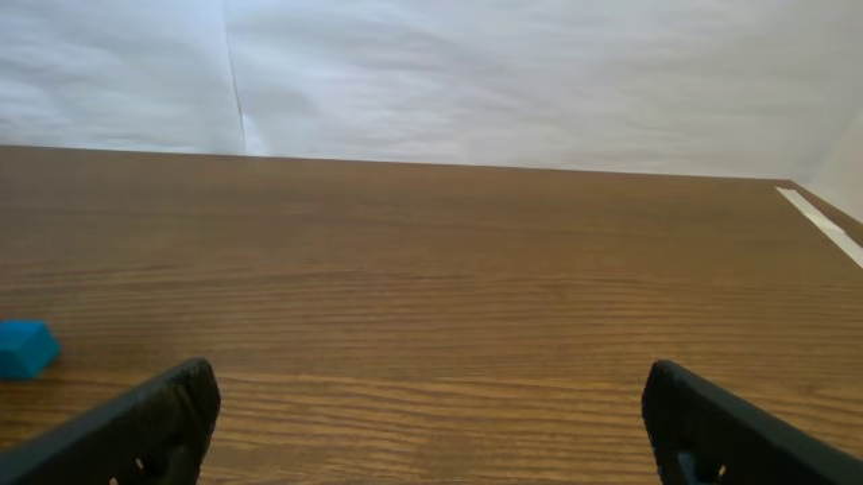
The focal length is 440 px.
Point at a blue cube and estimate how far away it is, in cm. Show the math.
Pixel: (24, 348)
Endpoints: (30, 321), (30, 379)
Span in pixels = 379 - 321 = 58 px
Physical span ≈ 3.8 cm
Distance from the camera = focal length · physical span / span in pixels = 440 · 3.8 / 58 = 28.8 cm
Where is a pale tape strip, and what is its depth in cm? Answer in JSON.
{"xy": [823, 222], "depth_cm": 55.6}
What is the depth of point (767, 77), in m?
0.574
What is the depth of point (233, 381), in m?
0.303
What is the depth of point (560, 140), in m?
0.620
